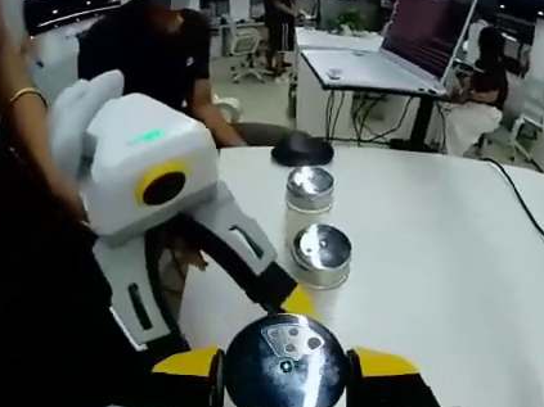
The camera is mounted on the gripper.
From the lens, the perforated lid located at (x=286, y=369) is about 90 mm away.
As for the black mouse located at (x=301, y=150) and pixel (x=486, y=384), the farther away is the black mouse located at (x=301, y=150).
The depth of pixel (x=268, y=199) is 368 mm.
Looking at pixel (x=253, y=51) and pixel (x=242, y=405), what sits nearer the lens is pixel (x=242, y=405).
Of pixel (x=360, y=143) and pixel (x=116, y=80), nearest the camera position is pixel (x=116, y=80).
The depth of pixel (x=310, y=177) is 254 mm.
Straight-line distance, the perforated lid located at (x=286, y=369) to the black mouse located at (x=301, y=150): 375 mm.
